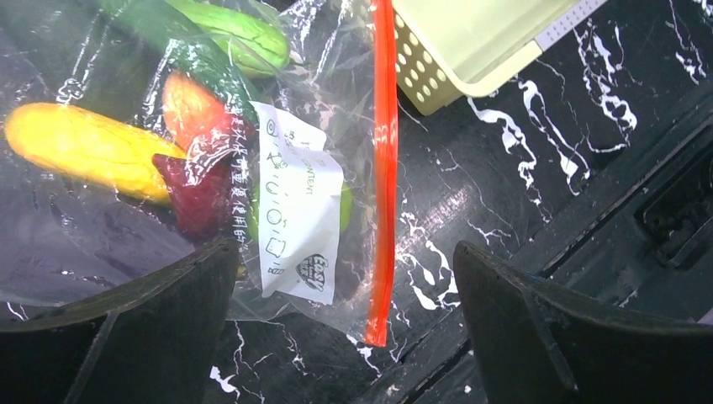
In camera coordinates, the spot at (224, 196) has a depth of 0.207 m.
The depth of the spot at (405, 65) is 0.268 m.
The distance from the camera to the spot at (377, 335) is 0.220 m.
The spot at (401, 40) has a depth from the camera of 0.249 m.
The distance from the camera to the spot at (34, 74) comes out to 0.212 m.
